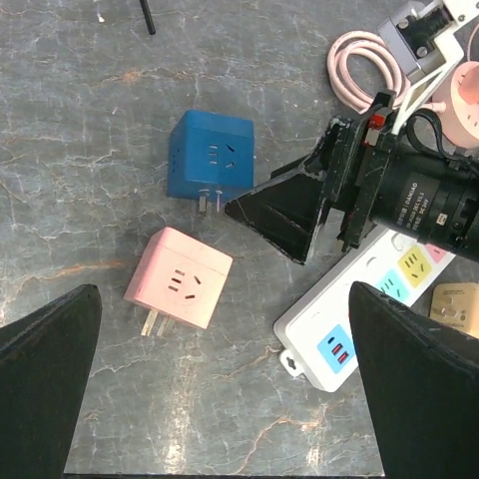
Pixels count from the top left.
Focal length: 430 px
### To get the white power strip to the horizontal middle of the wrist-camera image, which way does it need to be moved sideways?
Left

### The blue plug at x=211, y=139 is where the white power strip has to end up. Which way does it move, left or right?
Left

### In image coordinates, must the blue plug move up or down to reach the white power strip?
Down

